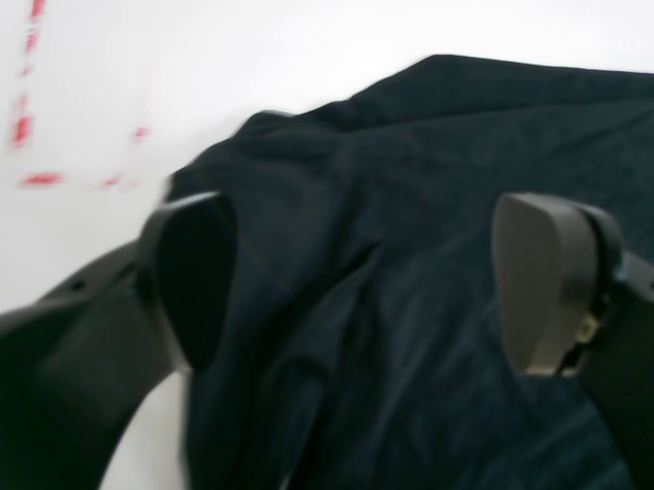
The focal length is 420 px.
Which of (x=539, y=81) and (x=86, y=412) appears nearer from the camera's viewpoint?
(x=86, y=412)

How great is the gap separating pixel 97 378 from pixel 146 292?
16mm

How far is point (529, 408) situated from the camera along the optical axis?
0.29 meters

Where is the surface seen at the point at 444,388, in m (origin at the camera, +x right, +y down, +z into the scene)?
(0.084, 0.101, 0.286)

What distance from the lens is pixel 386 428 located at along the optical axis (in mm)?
277

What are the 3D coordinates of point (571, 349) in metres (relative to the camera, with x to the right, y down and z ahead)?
(0.047, 0.020, 0.075)

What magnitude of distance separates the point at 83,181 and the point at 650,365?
13.09 inches

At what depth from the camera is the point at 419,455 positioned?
0.28 m

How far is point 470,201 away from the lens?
314 millimetres

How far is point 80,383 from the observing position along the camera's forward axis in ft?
0.23

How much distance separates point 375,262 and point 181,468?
0.591ft

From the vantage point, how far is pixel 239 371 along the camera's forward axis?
260 mm

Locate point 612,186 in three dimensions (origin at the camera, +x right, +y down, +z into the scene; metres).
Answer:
(0.240, -0.050, 0.324)

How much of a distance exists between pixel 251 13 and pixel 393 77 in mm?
121

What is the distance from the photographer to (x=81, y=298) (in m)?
0.07

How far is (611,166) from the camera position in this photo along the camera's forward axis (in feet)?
1.08

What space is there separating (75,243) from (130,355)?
0.840 ft

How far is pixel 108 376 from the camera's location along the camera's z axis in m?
0.07

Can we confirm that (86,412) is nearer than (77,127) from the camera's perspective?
Yes

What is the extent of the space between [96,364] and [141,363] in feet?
0.03
